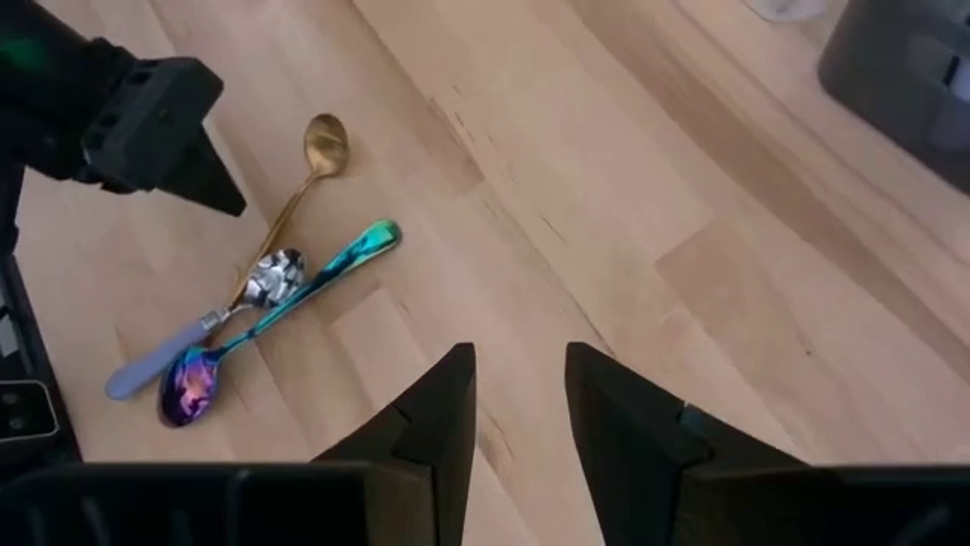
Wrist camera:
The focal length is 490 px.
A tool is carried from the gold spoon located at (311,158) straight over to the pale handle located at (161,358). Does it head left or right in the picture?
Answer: left
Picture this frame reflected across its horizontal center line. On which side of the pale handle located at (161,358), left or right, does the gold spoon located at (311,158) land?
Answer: right
